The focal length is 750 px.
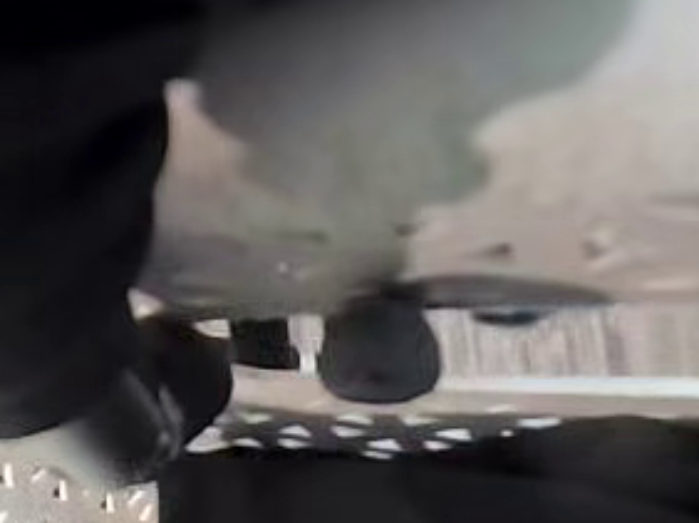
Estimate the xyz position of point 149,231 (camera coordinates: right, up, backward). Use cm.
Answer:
(-1.8, 0.3, -6.6)

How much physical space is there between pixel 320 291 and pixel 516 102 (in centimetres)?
4.0

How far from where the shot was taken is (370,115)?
0.229 feet

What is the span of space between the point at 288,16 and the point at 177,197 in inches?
0.98

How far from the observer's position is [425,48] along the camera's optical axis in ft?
0.213

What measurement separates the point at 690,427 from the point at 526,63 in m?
0.097

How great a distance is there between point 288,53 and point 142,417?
0.150 feet

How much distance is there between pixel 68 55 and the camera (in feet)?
0.156

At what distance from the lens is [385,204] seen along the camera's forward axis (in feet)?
0.258

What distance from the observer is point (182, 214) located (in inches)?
3.32

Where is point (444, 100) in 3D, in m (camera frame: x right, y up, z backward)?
(0.008, 0.014, -0.067)

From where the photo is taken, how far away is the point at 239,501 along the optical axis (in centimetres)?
15.8

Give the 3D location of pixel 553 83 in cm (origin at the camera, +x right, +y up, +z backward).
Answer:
(1.6, 1.4, -6.4)

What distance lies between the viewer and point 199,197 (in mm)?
82

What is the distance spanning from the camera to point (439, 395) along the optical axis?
14.7 cm

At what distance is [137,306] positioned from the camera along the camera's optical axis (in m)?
0.104
